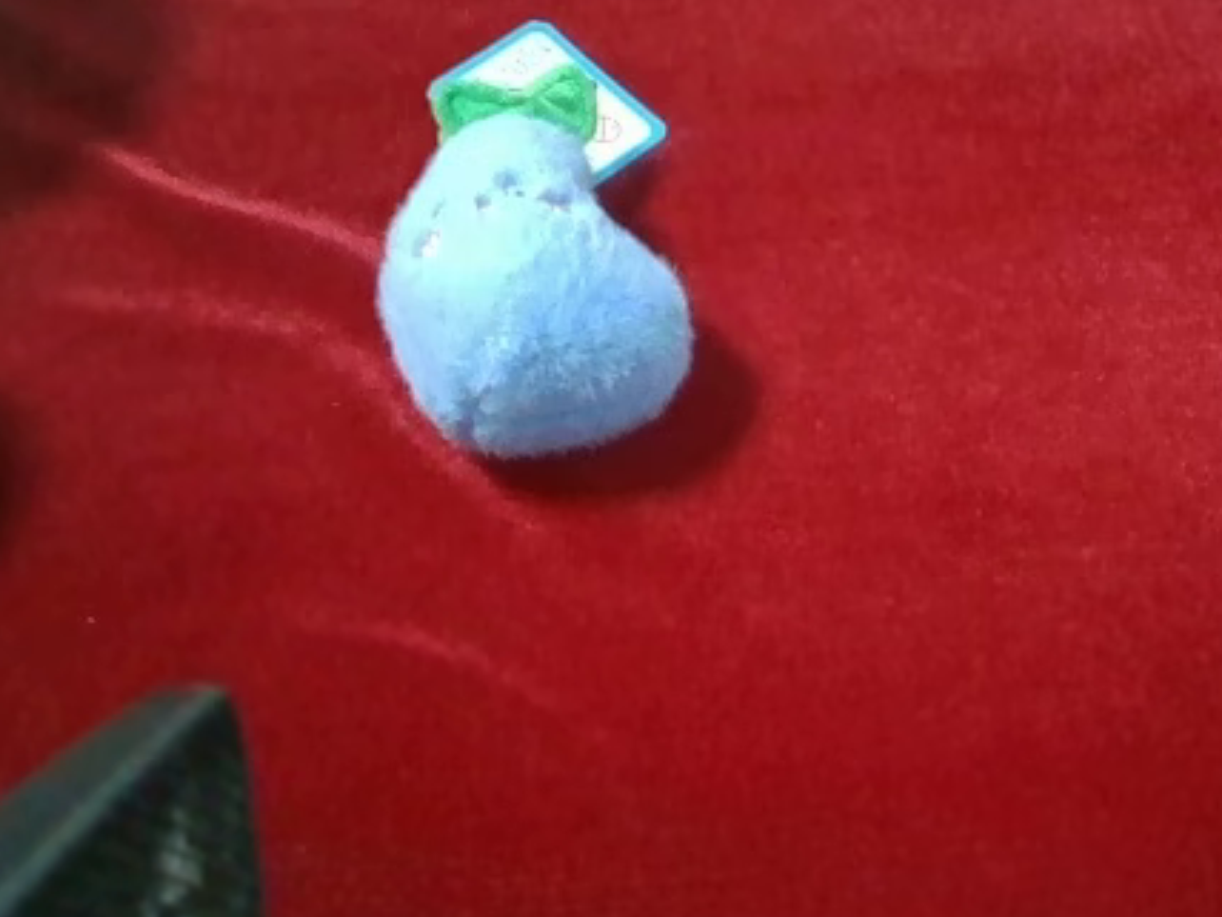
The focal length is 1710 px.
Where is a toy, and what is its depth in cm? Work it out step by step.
Position in the image: (532, 307)
Edge pixels: (410, 386), (622, 226)
Span in the image = sqrt((622 - 410)**2 + (386 - 226)**2) = 266 px
Real span ~ 5.9 cm
Distance = focal length * real span / span in the image = 1710 * 5.9 / 266 = 37.9 cm
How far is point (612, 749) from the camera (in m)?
0.358
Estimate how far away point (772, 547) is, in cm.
38.9
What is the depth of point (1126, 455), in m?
0.400
